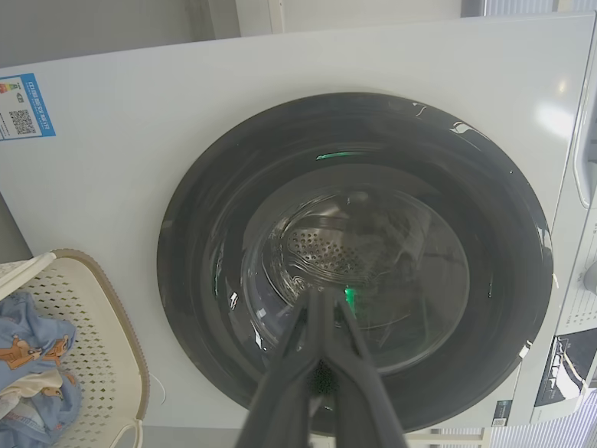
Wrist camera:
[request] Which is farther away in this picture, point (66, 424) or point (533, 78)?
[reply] Point (66, 424)
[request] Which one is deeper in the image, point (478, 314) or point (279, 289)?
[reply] Point (279, 289)
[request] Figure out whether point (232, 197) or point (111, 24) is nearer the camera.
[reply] Point (232, 197)
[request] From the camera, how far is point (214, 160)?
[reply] About 41.4 centimetres
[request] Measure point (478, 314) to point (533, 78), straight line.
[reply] About 27.8 centimetres
